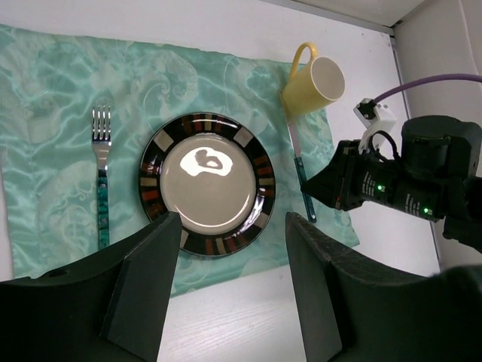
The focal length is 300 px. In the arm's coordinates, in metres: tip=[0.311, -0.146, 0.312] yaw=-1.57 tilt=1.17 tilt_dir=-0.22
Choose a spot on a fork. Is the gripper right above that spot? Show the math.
Fork: at (101, 117)
Going straight down, the gripper lands at: (140, 240)
Error right in the picture ≈ -0.065 m
Error up in the picture ≈ 0.166 m
Picture right, in the arm's axes = (cos(yaw), sin(yaw)) = (cos(-1.57), sin(-1.57)) = (0.001, -1.000)
Picture up, in the arm's axes = (-sin(yaw), cos(yaw)) = (1.000, 0.001)
Move = error right × picture right + error up × picture up = -0.065 × (0.001, -1.000) + 0.166 × (1.000, 0.001) = (0.166, 0.065) m
Target = tip + move = (0.311, -0.146) + (0.166, 0.065) = (0.477, -0.081) m
Length of the move = √(0.166² + 0.065²) = 0.178 m
Lined up (within 0.02 m)? 0.178 ≥ 0.02, so no
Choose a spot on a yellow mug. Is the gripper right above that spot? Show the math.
Yellow mug: at (313, 87)
Going straight down, the gripper lands at: (140, 240)
Error right in the picture ≈ 0.240 m
Error up in the picture ≈ 0.246 m
Picture right, in the arm's axes = (cos(yaw), sin(yaw)) = (cos(-1.57), sin(-1.57)) = (0.001, -1.000)
Picture up, in the arm's axes = (-sin(yaw), cos(yaw)) = (1.000, 0.001)
Move = error right × picture right + error up × picture up = 0.240 × (0.001, -1.000) + 0.246 × (1.000, 0.001) = (0.246, -0.240) m
Target = tip + move = (0.311, -0.146) + (0.246, -0.240) = (0.557, -0.386) m
Length of the move = √(0.246² + (-0.240)²) = 0.344 m
Lined up (within 0.02 m)? 0.344 ≥ 0.02, so no
